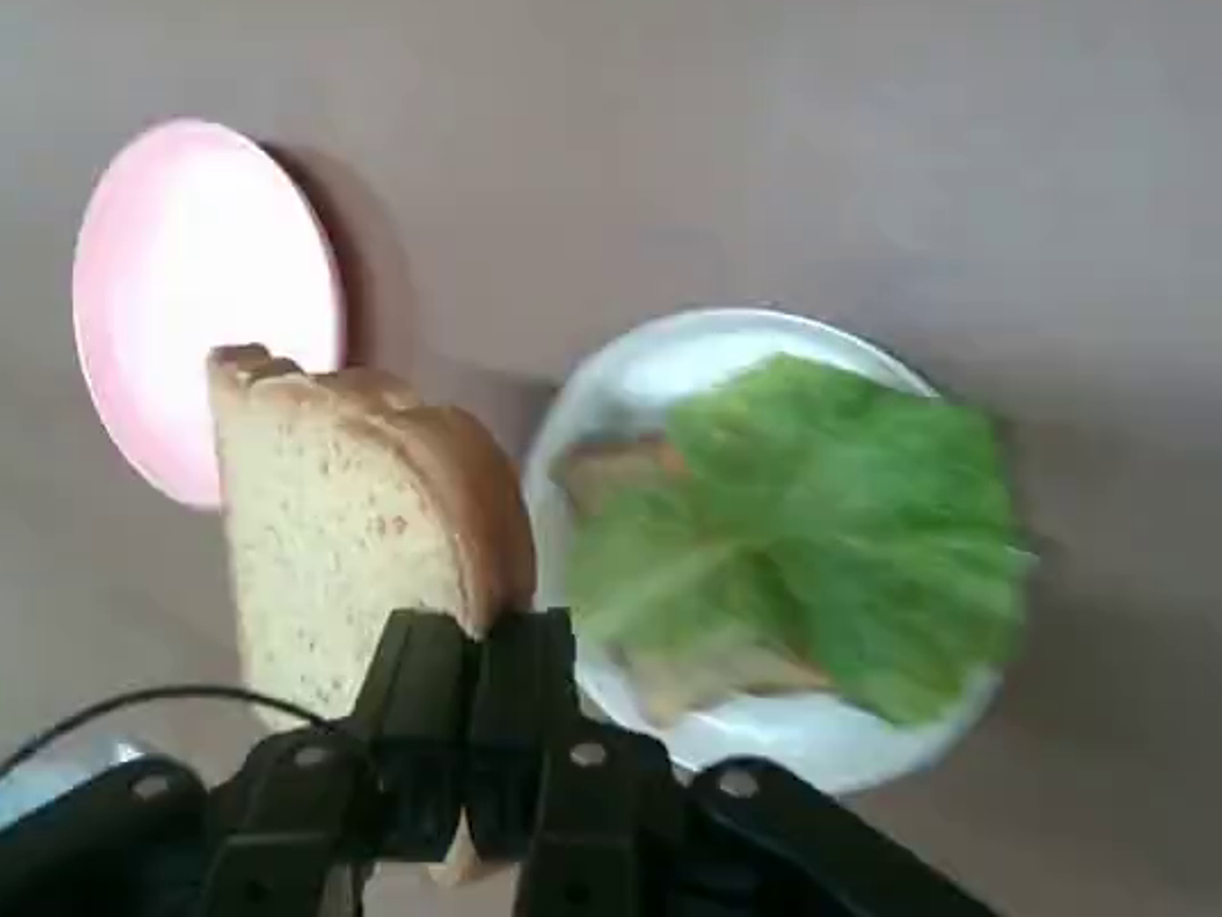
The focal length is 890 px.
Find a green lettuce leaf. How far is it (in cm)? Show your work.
Pixel: (835, 523)
Endpoints: (635, 483), (1022, 586)
Span in the image = √((1022 - 635)² + (586 - 483)²) = 400 px
Physical span ≈ 13.2 cm
Depth = focal length · physical span / span in the image = 890 · 13.2 / 400 = 29.4 cm
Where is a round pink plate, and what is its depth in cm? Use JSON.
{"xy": [201, 254], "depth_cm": 47.7}
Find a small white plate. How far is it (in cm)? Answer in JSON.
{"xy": [840, 747], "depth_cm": 32.6}
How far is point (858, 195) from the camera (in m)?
0.32
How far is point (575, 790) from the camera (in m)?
0.10
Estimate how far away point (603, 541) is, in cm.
33.2
